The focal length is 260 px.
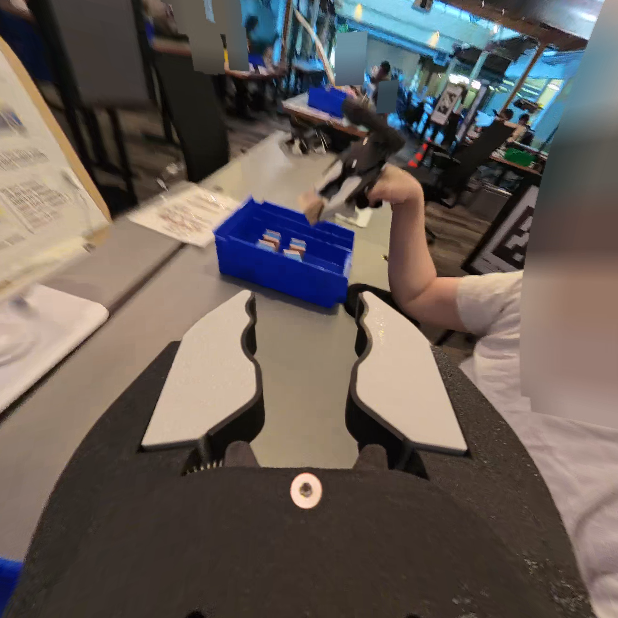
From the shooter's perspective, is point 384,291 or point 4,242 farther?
point 384,291

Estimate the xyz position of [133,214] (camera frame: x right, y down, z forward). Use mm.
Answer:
(-439, -237, 649)

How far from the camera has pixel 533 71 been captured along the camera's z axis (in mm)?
4871

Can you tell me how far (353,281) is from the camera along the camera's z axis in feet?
2.268

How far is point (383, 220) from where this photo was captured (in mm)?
1131

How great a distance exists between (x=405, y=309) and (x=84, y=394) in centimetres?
57.9

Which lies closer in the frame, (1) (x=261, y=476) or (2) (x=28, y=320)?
(1) (x=261, y=476)

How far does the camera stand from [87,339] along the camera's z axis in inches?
15.60

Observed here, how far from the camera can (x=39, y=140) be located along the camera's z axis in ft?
0.980

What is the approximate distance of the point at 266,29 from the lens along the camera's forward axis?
4400 millimetres

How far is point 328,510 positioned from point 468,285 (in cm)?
52.5

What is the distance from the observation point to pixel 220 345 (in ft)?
0.293

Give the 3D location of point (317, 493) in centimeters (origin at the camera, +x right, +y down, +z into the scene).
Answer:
(0.2, 3.6, 5.0)

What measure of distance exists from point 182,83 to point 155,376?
1.429m

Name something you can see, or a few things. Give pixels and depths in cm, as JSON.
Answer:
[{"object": "leaning board", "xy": [30, 173], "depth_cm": 29.1}, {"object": "bin", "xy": [284, 274], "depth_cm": 53.6}, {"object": "grey table", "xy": [301, 368], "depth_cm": 45.6}, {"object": "cube", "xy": [311, 209], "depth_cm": 45.2}]

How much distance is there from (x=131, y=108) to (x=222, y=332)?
1031mm

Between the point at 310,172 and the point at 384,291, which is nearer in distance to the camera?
the point at 384,291

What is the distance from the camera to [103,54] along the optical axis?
26.07 inches
